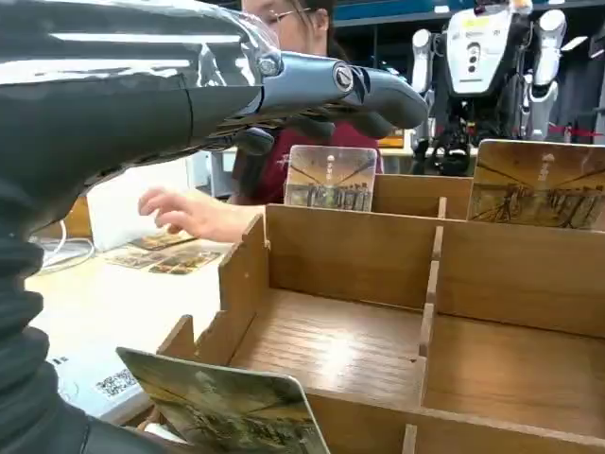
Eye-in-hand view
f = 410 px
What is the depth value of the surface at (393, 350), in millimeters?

About 187 millimeters.

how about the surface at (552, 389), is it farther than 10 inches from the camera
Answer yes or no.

No.

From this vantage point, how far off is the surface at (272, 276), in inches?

About 9.3 inches.

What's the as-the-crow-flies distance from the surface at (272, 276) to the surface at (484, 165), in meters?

About 0.130 meters.

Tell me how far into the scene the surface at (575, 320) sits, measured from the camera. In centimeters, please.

About 17.6 centimeters.

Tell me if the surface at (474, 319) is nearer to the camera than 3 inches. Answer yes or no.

No.

